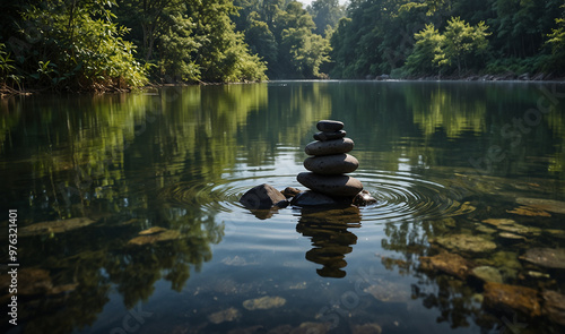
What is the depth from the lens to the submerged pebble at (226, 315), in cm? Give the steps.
Opposite edges: (209, 321), (239, 311)
Real size across the line of sight ≈ 17.6 cm
Size in the image = √((239 − 209)² + (321 − 311)²) = 32 px
Focal length ≈ 430 px
Depth = focal length × real size ÷ size in the image = 430 × 17.6 ÷ 32 = 236.5 cm
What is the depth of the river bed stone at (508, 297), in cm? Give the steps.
Opposite edges: (483, 294), (540, 303)
Real size across the line of sight ≈ 34.8 cm
Size in the image = √((540 − 483)² + (303 − 294)²) = 58 px
Depth = focal length × real size ÷ size in the image = 430 × 34.8 ÷ 58 = 258.0 cm
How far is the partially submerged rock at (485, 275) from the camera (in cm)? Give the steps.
Opposite edges: (471, 272), (501, 275)
Real size across the line of sight ≈ 20.3 cm
Size in the image = √((501 − 471)² + (275 − 272)²) = 30 px
Depth = focal length × real size ÷ size in the image = 430 × 20.3 ÷ 30 = 291.0 cm
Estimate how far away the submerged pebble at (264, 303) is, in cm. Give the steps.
Opposite edges: (243, 307), (285, 299)
Real size across the line of sight ≈ 25.6 cm
Size in the image = √((285 − 243)² + (307 − 299)²) = 43 px
Depth = focal length × real size ÷ size in the image = 430 × 25.6 ÷ 43 = 256.0 cm
